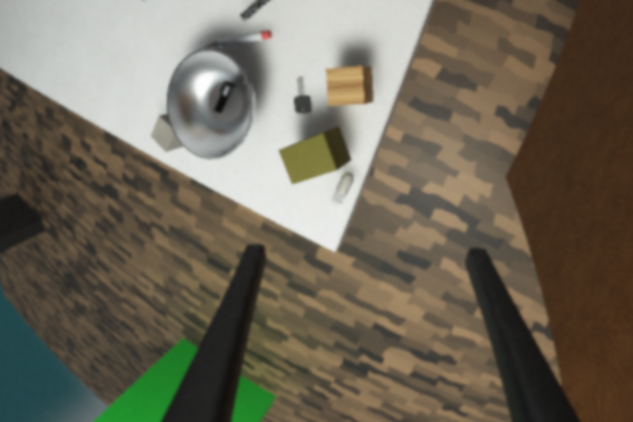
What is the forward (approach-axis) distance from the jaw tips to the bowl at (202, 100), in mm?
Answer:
343 mm ahead.
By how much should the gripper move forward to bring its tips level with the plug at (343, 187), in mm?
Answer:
The plug at (343, 187): 253 mm.
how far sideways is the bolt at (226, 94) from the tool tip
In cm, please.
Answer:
That's 15 cm left.
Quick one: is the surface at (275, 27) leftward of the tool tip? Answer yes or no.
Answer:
yes
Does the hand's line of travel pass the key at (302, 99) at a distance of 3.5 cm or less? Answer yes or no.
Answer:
no
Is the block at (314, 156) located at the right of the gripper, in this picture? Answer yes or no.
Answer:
no
